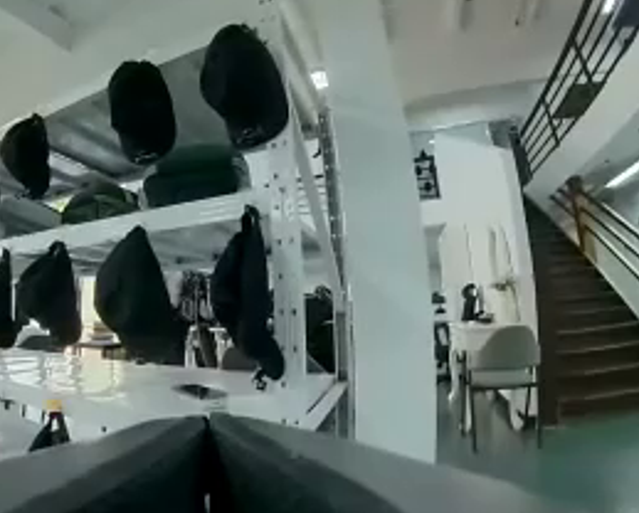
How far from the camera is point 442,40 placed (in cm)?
528.7

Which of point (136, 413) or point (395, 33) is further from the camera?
point (395, 33)

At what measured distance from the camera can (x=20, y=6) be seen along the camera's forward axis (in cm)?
118.8

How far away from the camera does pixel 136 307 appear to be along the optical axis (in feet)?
1.935

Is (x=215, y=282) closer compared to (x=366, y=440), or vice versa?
(x=215, y=282)

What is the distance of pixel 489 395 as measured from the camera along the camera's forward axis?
3.389 meters

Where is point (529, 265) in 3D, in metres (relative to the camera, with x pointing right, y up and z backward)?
(1.494, -0.069, -2.641)

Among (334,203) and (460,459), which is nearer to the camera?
(334,203)

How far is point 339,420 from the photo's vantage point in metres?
1.137

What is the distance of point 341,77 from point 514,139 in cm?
581.1

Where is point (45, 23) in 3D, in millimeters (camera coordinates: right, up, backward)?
(-1323, 1219, -1343)

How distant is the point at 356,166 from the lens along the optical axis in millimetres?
1063

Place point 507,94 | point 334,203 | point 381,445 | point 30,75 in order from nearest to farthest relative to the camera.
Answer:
point 381,445 → point 334,203 → point 30,75 → point 507,94

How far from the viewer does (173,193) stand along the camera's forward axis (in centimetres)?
89.8

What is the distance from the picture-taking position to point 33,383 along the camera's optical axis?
2.562 ft

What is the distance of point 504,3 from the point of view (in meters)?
4.365

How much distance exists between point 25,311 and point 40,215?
65.8 cm

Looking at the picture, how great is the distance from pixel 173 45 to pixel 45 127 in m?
0.467

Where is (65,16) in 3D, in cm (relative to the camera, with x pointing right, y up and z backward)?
(-129.9, 133.5, -146.4)

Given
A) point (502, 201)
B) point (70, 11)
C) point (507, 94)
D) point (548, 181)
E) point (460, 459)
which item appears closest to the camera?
point (70, 11)

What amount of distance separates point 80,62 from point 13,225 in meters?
1.158

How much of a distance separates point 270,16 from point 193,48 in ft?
0.613

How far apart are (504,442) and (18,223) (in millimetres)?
3028
